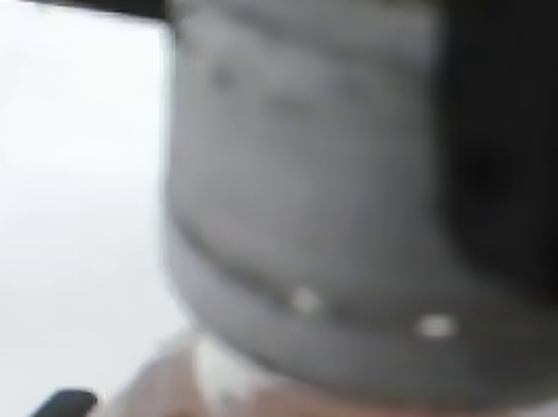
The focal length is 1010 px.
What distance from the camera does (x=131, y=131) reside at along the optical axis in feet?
1.73

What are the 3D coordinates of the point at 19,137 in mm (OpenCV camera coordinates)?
(-130, -36, 520)

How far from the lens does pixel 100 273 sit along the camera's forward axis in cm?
41.2

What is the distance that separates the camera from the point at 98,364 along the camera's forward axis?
0.36 metres

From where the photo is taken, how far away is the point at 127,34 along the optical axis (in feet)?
2.12

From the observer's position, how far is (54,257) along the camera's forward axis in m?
0.42

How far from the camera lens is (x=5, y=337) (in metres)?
0.37

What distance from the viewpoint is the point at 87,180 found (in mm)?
479

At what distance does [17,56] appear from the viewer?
613 mm

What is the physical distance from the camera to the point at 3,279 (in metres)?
0.41
